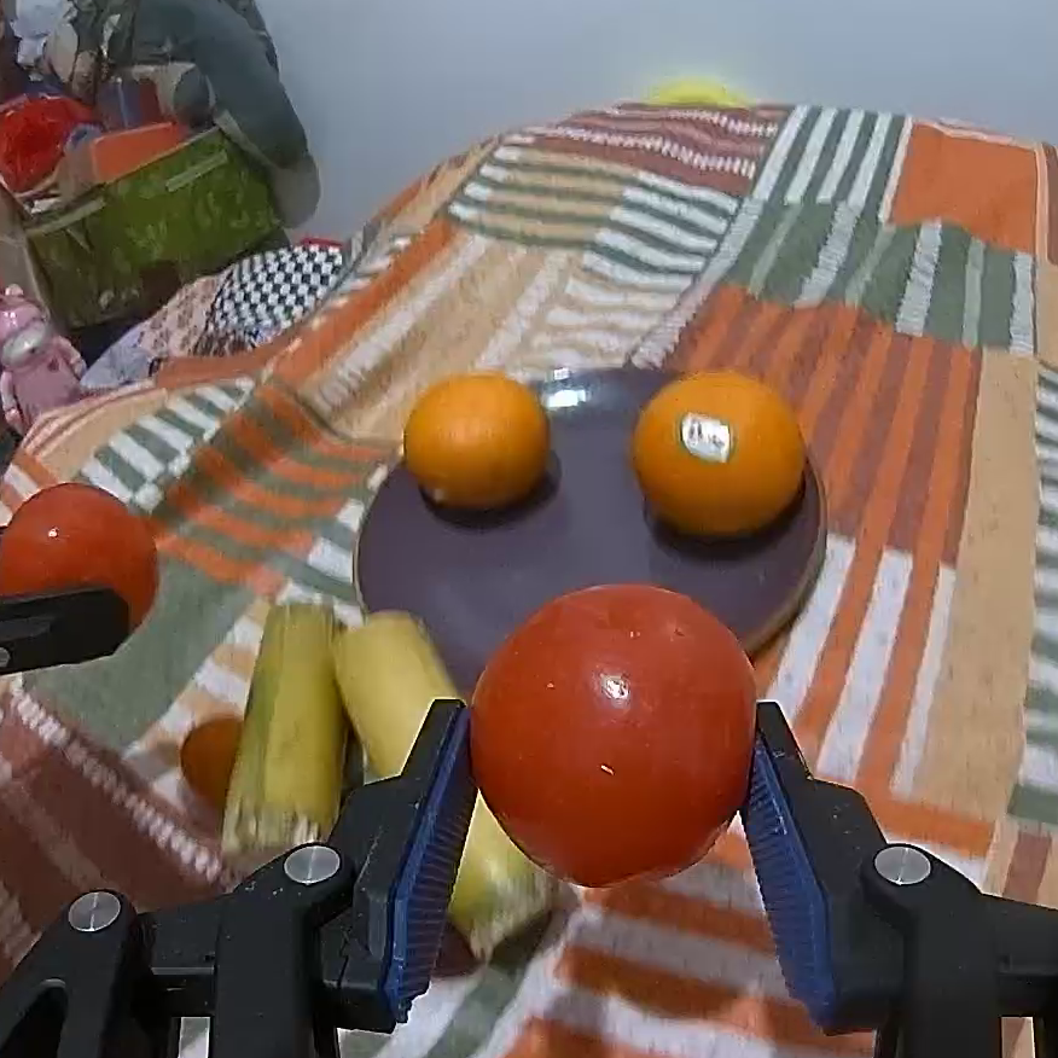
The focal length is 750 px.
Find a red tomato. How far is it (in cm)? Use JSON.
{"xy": [617, 704], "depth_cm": 9.5}
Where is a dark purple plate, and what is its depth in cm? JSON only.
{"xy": [470, 574], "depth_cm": 30.7}
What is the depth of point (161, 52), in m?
1.10
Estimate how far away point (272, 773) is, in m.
0.19
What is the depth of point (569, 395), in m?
0.36
